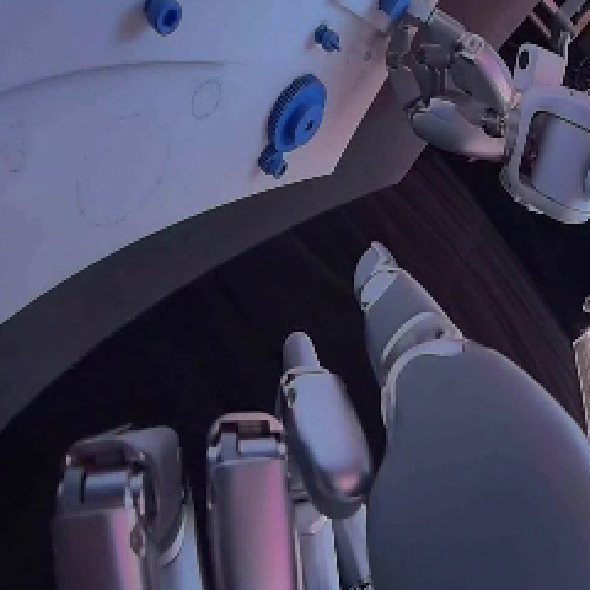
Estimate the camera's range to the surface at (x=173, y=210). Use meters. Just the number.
0.258
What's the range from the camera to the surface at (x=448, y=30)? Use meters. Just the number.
0.246
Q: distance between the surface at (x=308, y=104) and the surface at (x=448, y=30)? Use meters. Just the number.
0.131
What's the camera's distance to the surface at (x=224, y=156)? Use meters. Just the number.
0.267
